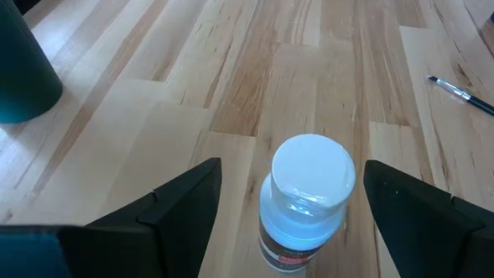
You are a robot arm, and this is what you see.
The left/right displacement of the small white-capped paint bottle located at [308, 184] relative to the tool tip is 0.2 cm right.
